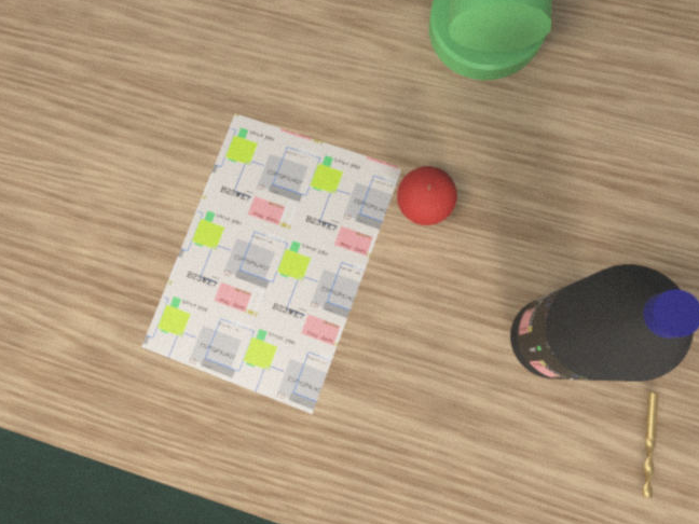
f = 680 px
point (519, 414) or the bottle at (607, 327) farther away:
point (519, 414)
point (393, 184) camera distance (mm):
787
d_depth(point (231, 276), point (543, 317)) (mm):
162
the bottle at (607, 327) / point (247, 354) distance (mm):
403
point (21, 318) z-depth (mm):
777
point (316, 171) depth (mm):
793
sensor-to-point (247, 354) distance (mm):
761
